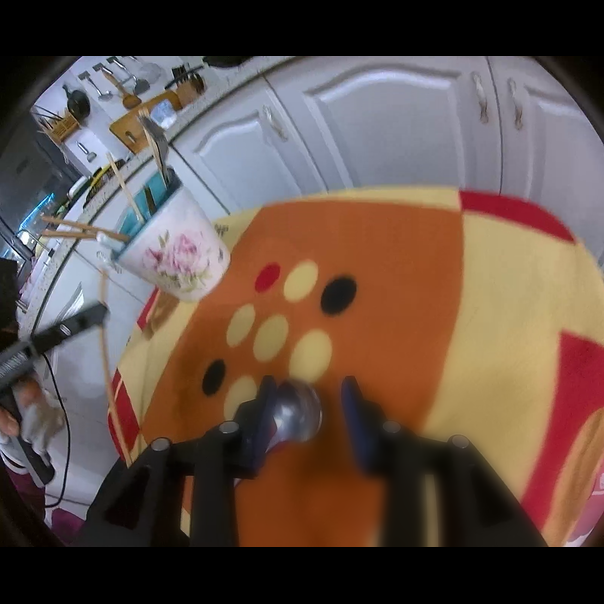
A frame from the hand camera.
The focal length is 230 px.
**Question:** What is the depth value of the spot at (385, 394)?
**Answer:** 12.8 cm

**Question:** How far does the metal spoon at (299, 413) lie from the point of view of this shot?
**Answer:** 12.8 cm

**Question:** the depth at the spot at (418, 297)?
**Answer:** 14.7 cm

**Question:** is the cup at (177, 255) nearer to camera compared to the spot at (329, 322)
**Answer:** no

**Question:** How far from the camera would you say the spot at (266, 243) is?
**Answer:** 25.5 cm

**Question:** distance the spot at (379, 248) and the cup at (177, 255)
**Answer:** 19.3 cm

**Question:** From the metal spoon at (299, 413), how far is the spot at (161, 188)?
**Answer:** 30.3 cm

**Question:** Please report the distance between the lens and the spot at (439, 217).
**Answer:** 16.8 cm

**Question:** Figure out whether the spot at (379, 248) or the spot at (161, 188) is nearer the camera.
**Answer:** the spot at (379, 248)

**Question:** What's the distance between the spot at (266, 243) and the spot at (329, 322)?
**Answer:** 14.0 cm

